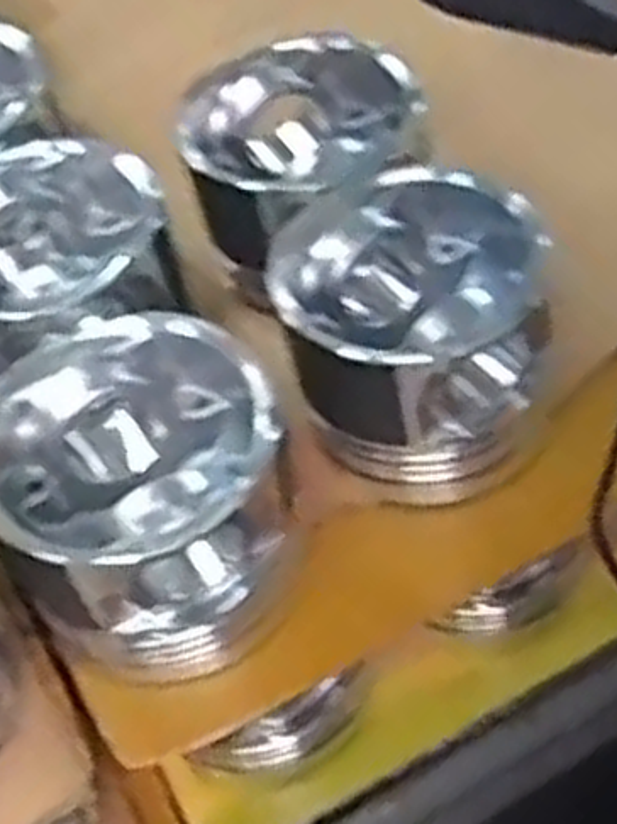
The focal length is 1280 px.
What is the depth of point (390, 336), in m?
0.506
